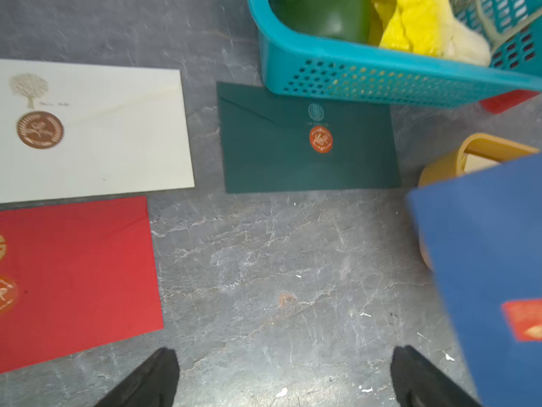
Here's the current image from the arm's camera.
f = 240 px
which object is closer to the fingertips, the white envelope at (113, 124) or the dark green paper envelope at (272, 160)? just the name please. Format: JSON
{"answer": "dark green paper envelope"}
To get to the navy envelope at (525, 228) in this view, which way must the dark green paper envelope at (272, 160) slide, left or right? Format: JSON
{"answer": "right"}
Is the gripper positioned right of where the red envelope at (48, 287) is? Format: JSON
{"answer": true}
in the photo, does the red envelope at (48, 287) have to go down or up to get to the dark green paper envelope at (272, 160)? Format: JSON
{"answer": "up"}
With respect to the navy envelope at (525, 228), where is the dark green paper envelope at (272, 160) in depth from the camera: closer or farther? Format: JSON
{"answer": "farther"}
